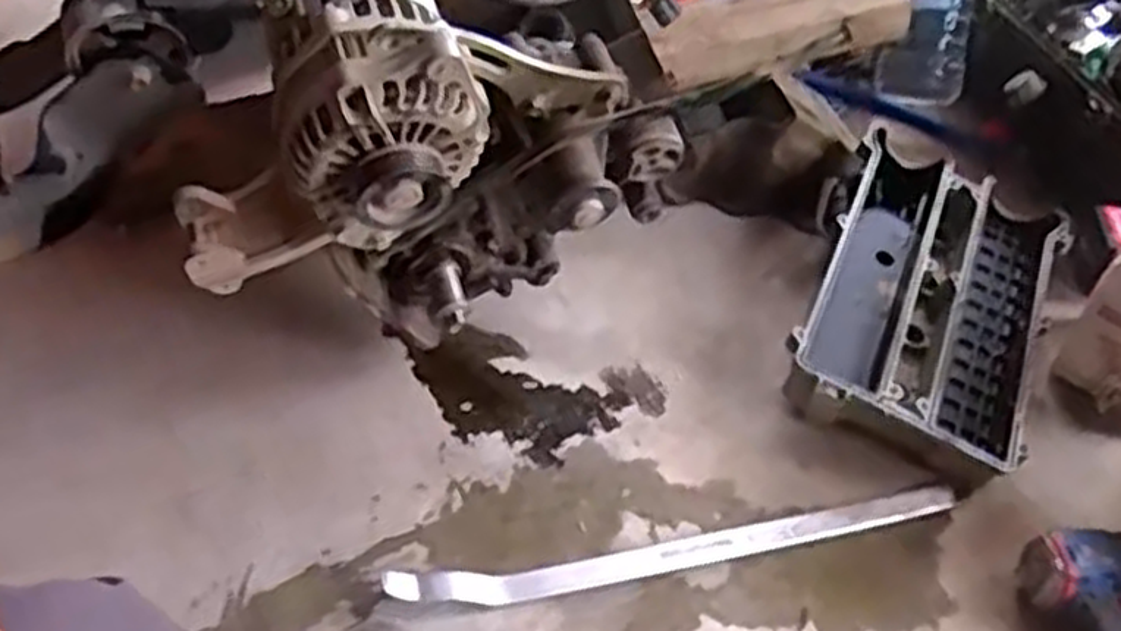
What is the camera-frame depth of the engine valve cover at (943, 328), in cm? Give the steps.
Opposite edges: (990, 177), (886, 440)
True size across the line of sight ≈ 26.5 cm
Apparent size = √((990 − 886)² + (440 − 177)²) = 283 px
Focal length ≈ 1060 px
Distance = focal length × true size ÷ apparent size = 1060 × 26.5 ÷ 283 = 99.3 cm
